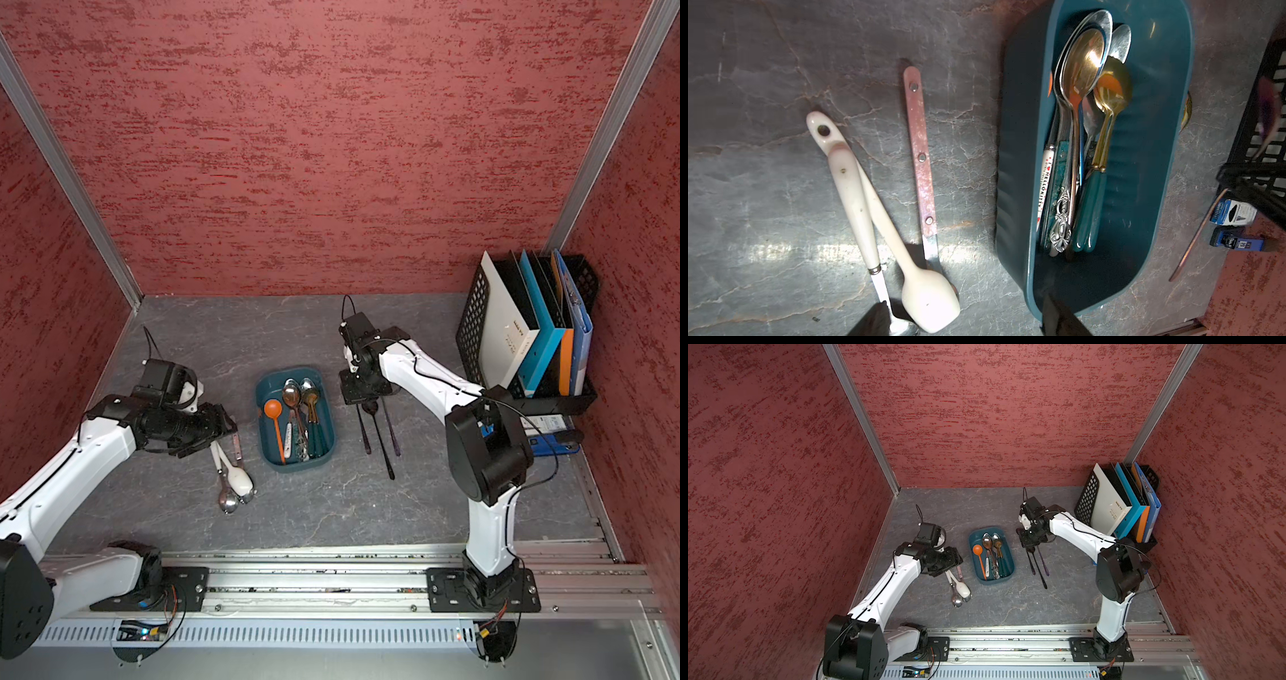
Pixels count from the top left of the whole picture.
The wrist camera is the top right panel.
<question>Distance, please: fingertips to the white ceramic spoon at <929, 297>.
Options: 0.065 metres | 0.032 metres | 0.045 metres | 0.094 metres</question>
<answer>0.094 metres</answer>
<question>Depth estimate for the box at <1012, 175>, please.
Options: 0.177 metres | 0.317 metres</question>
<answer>0.177 metres</answer>
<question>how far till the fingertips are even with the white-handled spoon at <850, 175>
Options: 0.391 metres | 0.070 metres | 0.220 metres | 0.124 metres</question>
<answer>0.070 metres</answer>
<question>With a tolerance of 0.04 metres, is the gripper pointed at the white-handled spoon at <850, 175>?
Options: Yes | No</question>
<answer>No</answer>
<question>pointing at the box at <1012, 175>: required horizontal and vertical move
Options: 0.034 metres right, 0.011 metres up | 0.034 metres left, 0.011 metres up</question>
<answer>0.034 metres right, 0.011 metres up</answer>
